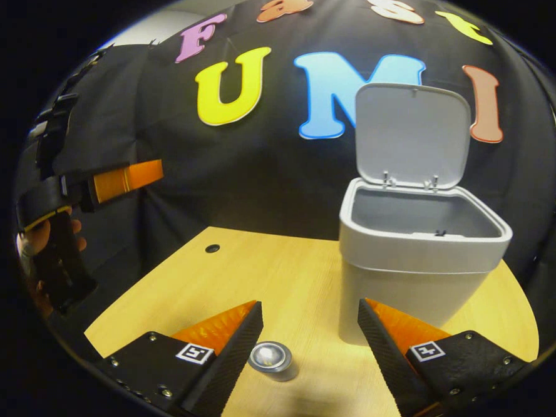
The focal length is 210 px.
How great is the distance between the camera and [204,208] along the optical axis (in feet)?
2.459

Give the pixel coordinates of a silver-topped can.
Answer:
(271, 359)

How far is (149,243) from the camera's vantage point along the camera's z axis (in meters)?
0.805

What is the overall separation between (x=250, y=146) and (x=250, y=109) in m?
0.127

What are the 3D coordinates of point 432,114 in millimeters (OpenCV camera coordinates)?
(222, -169, 200)

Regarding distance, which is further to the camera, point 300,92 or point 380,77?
point 300,92

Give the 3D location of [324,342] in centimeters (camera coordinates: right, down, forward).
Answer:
(7.3, 27.3, 27.8)

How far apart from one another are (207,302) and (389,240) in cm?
43.5

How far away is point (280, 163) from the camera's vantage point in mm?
552

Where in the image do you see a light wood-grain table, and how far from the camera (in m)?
[257,272], 0.503 m

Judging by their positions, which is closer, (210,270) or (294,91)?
(294,91)

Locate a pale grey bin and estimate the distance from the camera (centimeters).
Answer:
[414,272], 15.9 centimeters

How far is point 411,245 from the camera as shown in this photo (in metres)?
0.151

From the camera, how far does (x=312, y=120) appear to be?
18.13 inches

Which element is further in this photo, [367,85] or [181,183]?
[181,183]

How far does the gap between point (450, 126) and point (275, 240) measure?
58.9 cm

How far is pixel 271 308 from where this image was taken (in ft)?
1.247

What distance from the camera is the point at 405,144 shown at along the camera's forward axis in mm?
250

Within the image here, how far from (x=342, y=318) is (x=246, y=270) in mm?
324

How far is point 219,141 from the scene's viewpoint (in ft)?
1.953
